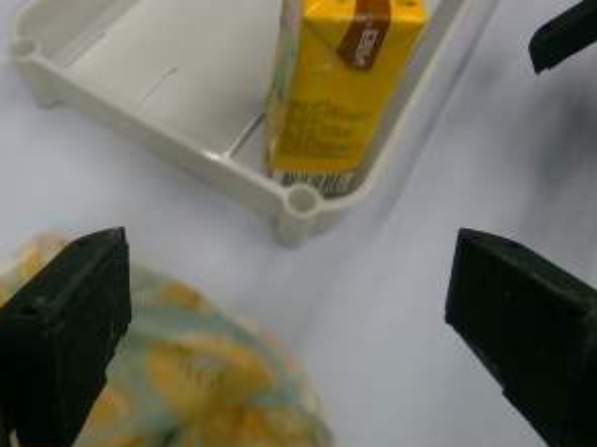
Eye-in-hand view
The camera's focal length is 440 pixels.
[request] How much distance separates the camera from the spot at 573,389? (Unit: cm)
[reply] 7.2 cm
[request] How much distance separates the camera from the spot at 581,134? (Unit: cm)
[reply] 28.0 cm
[request] How much distance separates the camera from the spot at 365,47? (Unit: cm)
[reply] 14.8 cm
[request] How much distance separates the camera from the spot at 343,211? (Unit: cm)
[reply] 20.9 cm
[request] How much distance separates the camera from the spot at 280,118? (Unit: cm)
[reply] 18.3 cm
